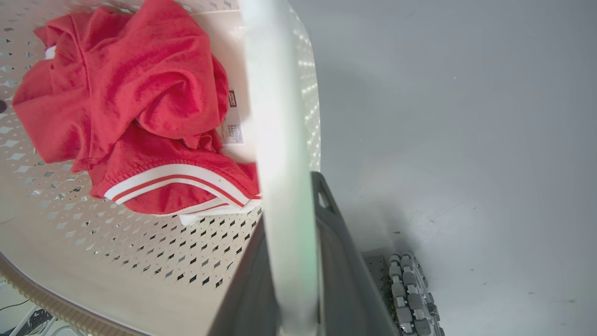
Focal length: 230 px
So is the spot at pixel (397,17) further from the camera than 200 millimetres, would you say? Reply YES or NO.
YES
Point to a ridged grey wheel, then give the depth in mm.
(410,289), 392 millimetres
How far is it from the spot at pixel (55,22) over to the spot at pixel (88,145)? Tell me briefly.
They're about 120 millimetres apart.
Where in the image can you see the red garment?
(130,102)
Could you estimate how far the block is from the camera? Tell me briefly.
I don't see the block anywhere in the frame.
